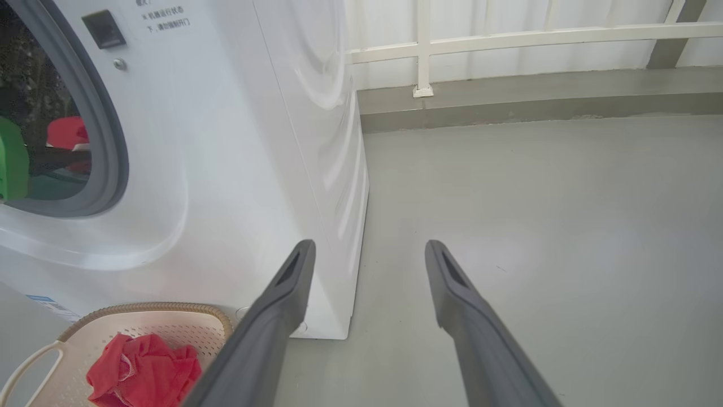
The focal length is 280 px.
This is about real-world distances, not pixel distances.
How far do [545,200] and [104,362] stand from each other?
892 mm

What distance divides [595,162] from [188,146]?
0.976 m

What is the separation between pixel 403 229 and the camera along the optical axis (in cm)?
68.0

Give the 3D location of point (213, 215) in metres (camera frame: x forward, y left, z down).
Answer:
(0.278, 0.148, -0.012)

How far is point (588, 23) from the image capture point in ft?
2.975

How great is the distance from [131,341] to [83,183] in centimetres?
22.5

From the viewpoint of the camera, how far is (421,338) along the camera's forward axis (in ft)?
1.583

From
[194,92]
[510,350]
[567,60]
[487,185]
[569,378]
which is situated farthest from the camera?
[567,60]

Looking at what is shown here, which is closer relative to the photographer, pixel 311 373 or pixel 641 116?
pixel 311 373

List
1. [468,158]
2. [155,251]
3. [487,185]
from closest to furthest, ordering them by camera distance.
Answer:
[155,251], [487,185], [468,158]

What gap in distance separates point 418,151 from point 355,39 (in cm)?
50.9

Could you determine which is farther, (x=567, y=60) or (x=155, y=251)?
(x=567, y=60)

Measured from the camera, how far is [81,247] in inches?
14.84

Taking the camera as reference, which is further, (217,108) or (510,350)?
(217,108)

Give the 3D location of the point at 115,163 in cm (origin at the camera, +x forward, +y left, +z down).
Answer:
(26.7, 24.3, -6.3)

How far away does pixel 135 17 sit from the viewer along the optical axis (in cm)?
16.2

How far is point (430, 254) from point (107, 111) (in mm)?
298

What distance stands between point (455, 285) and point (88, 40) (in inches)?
11.67

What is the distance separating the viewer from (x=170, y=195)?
0.956 ft

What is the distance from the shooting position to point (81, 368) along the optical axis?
42.3 centimetres

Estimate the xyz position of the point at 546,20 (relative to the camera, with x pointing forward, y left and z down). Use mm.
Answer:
(909, -635, -709)

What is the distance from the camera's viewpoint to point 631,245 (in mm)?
554

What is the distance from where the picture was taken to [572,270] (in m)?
0.534
